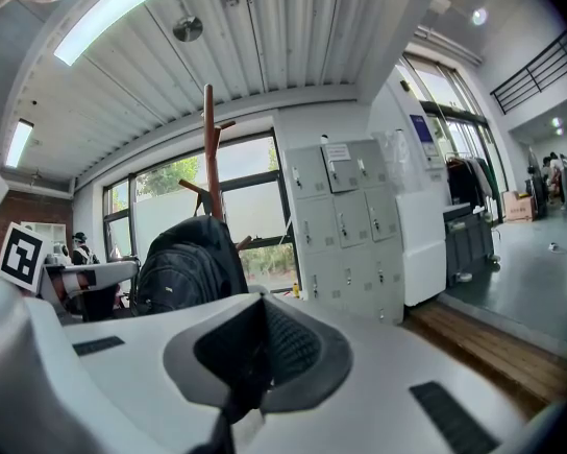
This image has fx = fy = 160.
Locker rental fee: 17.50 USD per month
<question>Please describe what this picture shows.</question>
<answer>The picture shows a wide-angle view of an indoor space with a dark backpack by a wooden stand, a bank of grey lockers, large windows and a white ceiling with lights.</answer>
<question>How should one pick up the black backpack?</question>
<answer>Lift it by its top handle or straps.</answer>
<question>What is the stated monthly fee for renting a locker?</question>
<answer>17.50 USD</answer>
<question>Camera-to-point at (325, 100) range? (Unit: meters)</question>
<answer>1.71</answer>
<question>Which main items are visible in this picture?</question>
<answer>Backpack, lockers, windows, wooden stand, ceiling lights, cardboard box</answer>
<question>Find the distance between the point at (403, 193) and the point at (164, 201). (Unit: meters)</question>
<answer>3.06</answer>
